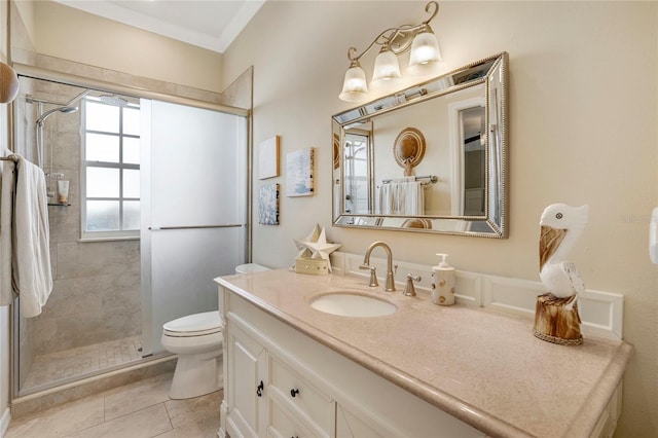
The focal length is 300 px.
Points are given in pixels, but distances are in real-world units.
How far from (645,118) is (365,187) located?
3.29 ft

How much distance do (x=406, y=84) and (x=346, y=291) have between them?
0.95 m

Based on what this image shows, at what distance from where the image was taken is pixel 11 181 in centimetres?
139

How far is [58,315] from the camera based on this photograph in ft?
8.32

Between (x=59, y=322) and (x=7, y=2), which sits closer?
(x=7, y=2)

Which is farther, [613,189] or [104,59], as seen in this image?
[104,59]

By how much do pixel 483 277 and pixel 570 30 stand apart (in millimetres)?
795

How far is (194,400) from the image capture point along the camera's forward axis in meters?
1.98

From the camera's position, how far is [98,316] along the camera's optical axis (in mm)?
2695

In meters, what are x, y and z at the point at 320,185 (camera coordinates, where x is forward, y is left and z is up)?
(1.88, 0.05, 0.21)

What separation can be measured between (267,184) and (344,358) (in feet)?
5.86

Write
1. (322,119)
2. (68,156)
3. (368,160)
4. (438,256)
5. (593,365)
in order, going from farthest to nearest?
(68,156) → (322,119) → (368,160) → (438,256) → (593,365)

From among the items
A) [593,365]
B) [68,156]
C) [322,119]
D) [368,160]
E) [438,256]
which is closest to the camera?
[593,365]

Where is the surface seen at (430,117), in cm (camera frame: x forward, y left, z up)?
(126, -42, 42)

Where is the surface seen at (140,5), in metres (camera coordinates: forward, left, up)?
(2.54, 1.59, 1.79)

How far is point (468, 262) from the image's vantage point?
1133mm

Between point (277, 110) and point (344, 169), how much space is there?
941mm

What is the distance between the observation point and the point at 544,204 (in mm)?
944

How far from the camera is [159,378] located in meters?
2.23

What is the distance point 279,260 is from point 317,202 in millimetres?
624

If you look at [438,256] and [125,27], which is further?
[125,27]

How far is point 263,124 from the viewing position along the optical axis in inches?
97.1

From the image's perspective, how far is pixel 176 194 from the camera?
7.69 feet
